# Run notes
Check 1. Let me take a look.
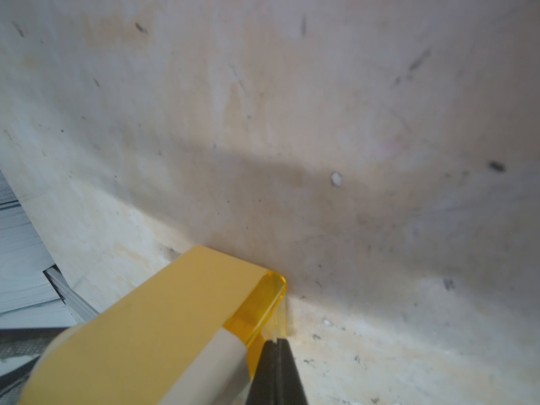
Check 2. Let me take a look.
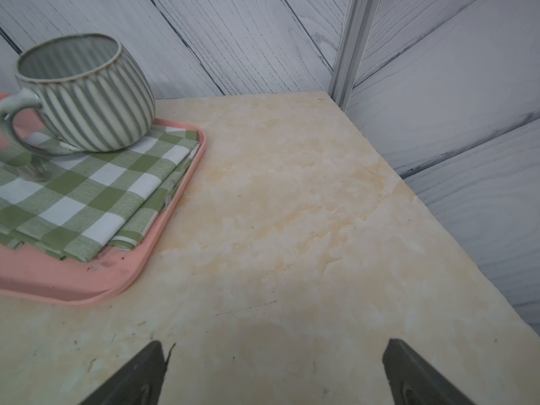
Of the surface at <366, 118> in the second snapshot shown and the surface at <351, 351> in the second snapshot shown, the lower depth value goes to the surface at <351, 351> in the second snapshot shown.
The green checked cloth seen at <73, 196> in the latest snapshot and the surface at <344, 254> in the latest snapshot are 9.7 inches apart.
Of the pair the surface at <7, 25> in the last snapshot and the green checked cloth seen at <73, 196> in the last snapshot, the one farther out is the surface at <7, 25> in the last snapshot.
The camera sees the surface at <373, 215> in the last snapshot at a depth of 9.0 inches.
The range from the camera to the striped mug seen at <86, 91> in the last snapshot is 8.5 inches.
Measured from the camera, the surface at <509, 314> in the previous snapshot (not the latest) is 2.8 inches away.
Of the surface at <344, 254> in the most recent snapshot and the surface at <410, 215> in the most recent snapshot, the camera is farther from the surface at <410, 215> in the most recent snapshot.
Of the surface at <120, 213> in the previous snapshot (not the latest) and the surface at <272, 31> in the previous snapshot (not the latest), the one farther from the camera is the surface at <120, 213> in the previous snapshot (not the latest).
